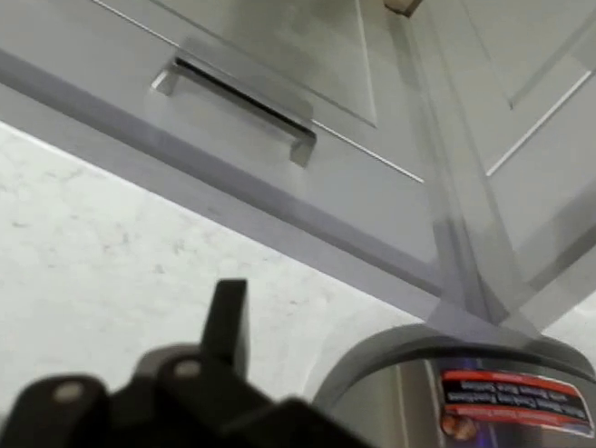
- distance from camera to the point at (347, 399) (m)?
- 0.46 metres
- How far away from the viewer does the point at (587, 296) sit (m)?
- 0.47 metres
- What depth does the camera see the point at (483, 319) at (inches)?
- 22 inches
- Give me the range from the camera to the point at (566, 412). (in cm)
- 42 centimetres
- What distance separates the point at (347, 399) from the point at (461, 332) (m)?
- 0.10 metres
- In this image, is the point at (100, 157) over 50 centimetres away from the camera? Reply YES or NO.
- NO
